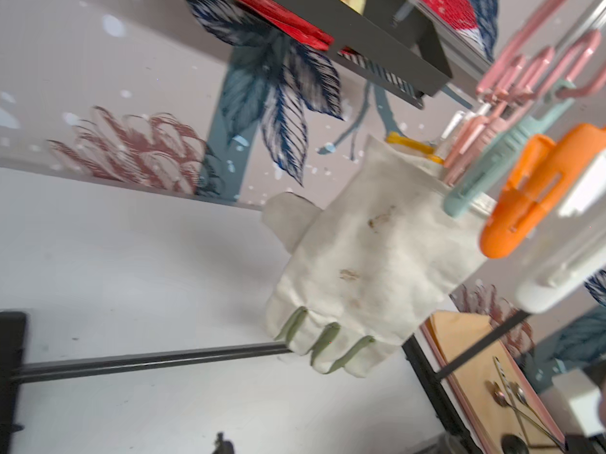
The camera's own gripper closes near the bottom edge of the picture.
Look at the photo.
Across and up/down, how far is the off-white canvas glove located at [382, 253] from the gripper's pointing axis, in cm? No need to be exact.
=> 4 cm to the right and 3 cm down
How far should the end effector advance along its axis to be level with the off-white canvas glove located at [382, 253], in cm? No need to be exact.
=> 19 cm
